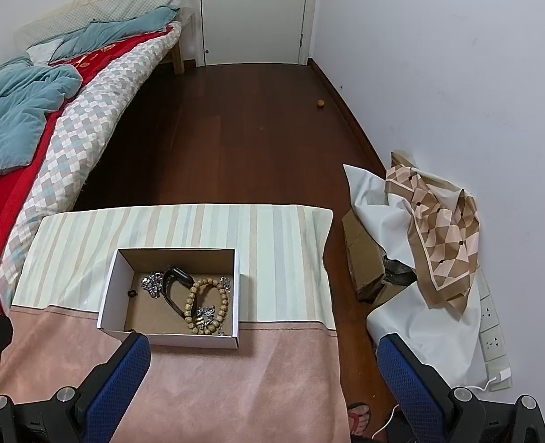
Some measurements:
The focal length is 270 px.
**Estimate how far the point at (446,377) lies from the white cardboard box at (114,283) in the physical scene. Measure in millimeters.**
781 mm.

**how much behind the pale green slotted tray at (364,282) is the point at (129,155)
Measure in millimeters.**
No pale green slotted tray in view, so I can't say.

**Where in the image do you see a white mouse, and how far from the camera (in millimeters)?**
I can't spot any white mouse.

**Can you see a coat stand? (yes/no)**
No.

**Work out whether the point at (379,43) or the point at (185,130) is the more distant one.**
The point at (185,130).

**Report the point-to-point distance between the point at (177,66) and the point at (270,350). Measure in millimeters.**
2243 mm.

